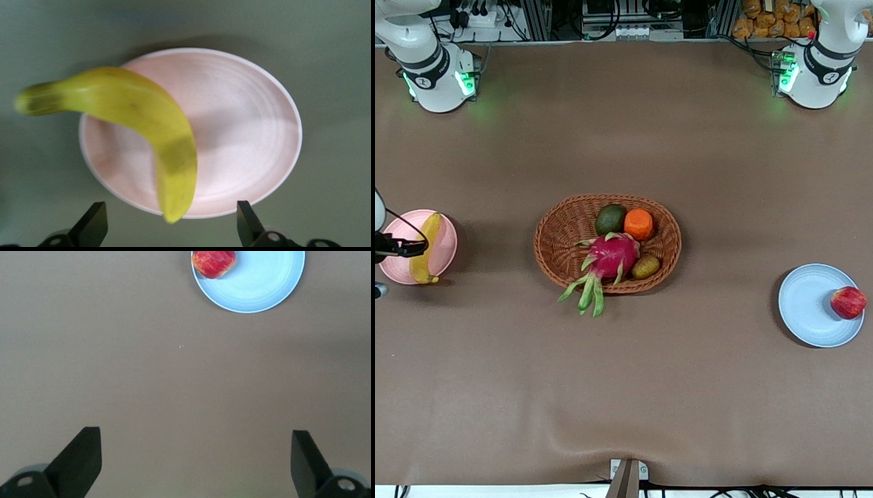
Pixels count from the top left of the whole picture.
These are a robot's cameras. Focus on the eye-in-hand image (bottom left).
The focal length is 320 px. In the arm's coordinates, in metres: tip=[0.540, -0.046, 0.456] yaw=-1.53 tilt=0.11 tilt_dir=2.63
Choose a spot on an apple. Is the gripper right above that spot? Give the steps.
Apple: pixel (214, 257)
Going straight down, the gripper lands at: (225, 316)
Gap right in the picture: about -0.013 m
Gap up in the picture: about 0.109 m
Picture right, in the arm's axes = (cos(yaw), sin(yaw)) = (cos(-1.53), sin(-1.53)) = (0.041, -0.999)
Picture up, in the arm's axes = (-sin(yaw), cos(yaw)) = (0.999, 0.041)
Move = gap right * picture right + gap up * picture up = -0.013 * (0.041, -0.999) + 0.109 * (0.999, 0.041) = (0.108, 0.017) m
New position = tip + move = (0.540, -0.046) + (0.108, 0.017) = (0.648, -0.029) m
Length of the move = sqrt(0.108^2 + 0.017^2) = 0.109 m
Lined up (within 0.02 m)? 0.109 >= 0.02, so no
